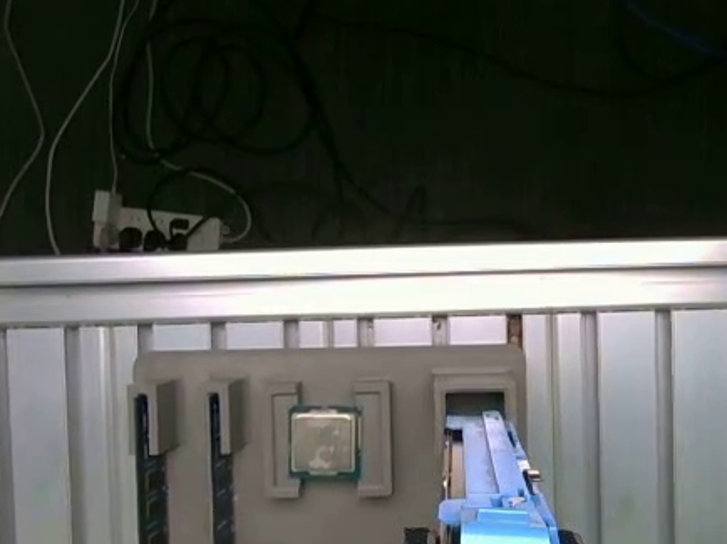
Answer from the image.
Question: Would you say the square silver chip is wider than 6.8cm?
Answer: No.

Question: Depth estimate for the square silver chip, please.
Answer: 33.4cm.

